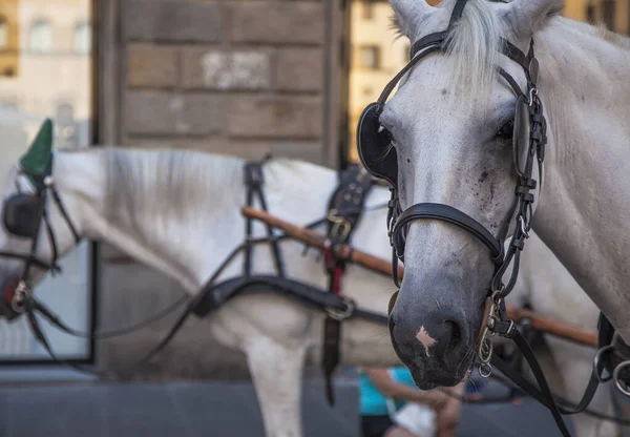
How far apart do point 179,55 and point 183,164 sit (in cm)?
298

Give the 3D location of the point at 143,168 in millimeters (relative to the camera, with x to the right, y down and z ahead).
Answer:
(-735, -214, 3875)

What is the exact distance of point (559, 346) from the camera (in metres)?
3.36

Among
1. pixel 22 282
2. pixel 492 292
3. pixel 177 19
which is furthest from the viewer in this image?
pixel 177 19

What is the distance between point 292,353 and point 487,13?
2.16 meters

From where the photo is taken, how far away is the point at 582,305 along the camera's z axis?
10.9 ft

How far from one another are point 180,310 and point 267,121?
154 centimetres

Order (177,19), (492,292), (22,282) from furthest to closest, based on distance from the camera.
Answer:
1. (177,19)
2. (22,282)
3. (492,292)

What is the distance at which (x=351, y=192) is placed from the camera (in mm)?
3674

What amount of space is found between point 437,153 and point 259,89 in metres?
5.19

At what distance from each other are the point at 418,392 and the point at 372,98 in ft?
12.2

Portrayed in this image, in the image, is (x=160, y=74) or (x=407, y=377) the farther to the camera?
(x=160, y=74)

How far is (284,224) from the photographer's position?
143 inches

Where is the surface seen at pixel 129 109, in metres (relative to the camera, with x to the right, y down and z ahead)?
(-1.36, -0.80, 6.63)

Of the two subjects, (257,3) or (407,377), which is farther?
(257,3)

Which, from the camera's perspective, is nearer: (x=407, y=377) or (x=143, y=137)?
(x=407, y=377)

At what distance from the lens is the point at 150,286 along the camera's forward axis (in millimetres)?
6648

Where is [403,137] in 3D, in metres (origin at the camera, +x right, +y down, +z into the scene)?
(0.17, -0.16, 1.76)

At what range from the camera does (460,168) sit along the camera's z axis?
1.68m

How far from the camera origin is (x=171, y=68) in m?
6.66

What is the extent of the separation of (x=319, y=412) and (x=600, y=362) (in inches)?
157

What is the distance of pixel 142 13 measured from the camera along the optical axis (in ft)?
21.6

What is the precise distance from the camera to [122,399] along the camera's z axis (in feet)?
20.6
